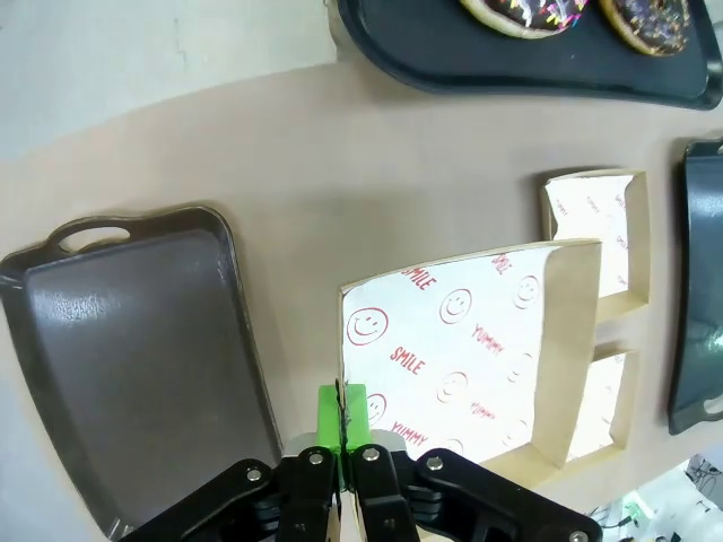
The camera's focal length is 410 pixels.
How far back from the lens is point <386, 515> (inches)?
3.2 inches
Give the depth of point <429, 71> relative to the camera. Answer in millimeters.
330 millimeters
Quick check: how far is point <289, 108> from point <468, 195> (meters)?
0.178 meters
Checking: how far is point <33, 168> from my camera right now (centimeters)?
32.1 centimeters
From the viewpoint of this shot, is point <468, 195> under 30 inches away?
Yes
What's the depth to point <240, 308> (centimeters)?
36.3 centimeters
